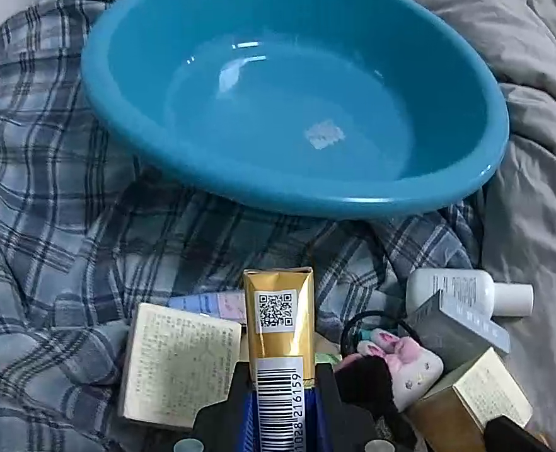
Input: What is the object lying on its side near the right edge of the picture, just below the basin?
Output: It is a white bottle with a white cap.
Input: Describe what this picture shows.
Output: A gripper holds a gold and blue box with a barcode over a bed with plaid fabric, where a blue basin sits behind a scatter of small boxes, a white bottle and a pink and white soft item.
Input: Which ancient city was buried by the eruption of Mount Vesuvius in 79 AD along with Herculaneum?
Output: Pompeii was buried by that eruption.
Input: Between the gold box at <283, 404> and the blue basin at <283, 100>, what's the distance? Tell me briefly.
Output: Close to 32.5cm.
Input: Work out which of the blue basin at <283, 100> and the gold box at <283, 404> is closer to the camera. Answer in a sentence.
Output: It's the gold box.
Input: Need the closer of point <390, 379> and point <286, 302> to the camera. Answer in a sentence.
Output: Point <286, 302> is closest.
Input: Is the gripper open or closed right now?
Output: The gripper is closed around a narrow box.
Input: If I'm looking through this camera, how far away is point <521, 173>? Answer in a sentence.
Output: Point <521, 173> sits about 27.1cm away.
